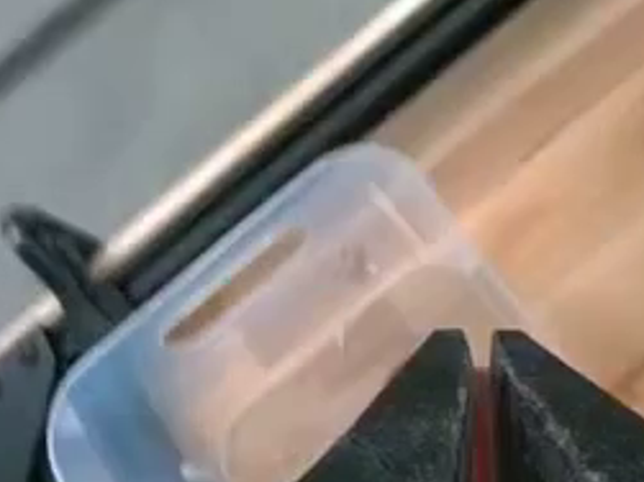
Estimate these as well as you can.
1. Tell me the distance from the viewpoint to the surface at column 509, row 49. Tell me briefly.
Looks like 32.5 cm.
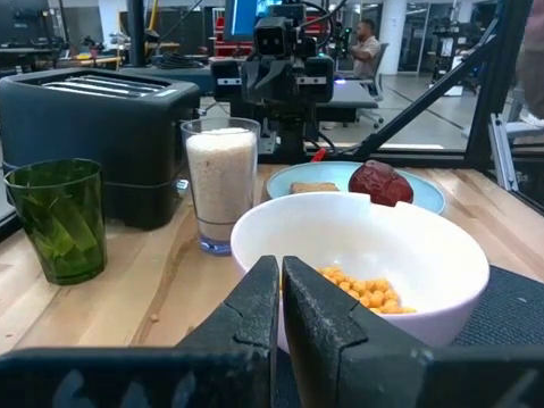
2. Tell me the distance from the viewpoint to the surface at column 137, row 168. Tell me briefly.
Looks like 44.5 cm.
